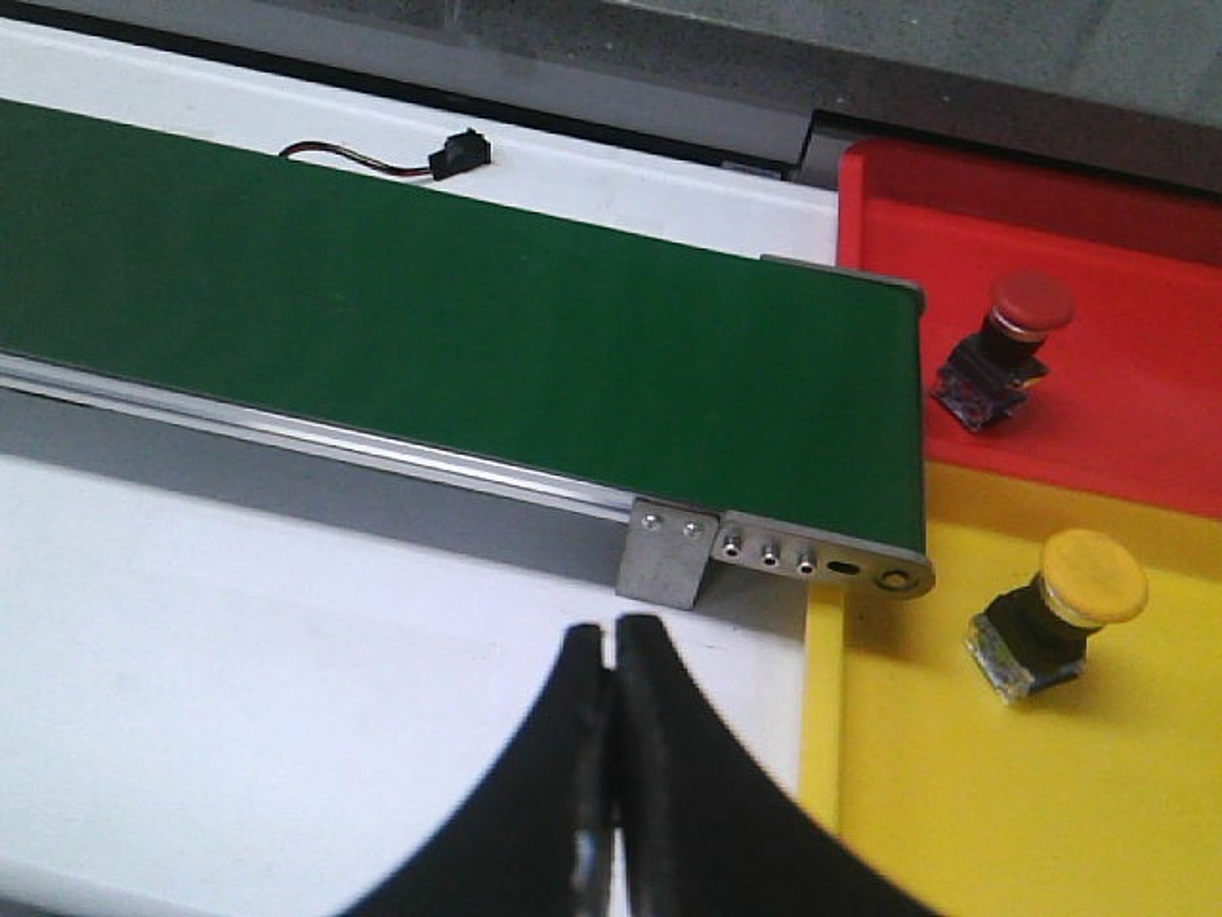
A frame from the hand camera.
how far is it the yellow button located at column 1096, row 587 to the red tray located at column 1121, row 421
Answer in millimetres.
186 mm
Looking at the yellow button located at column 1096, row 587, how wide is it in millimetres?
35 mm
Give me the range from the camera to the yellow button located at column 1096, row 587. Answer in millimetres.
335 mm
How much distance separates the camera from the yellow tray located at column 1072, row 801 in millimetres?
357 mm
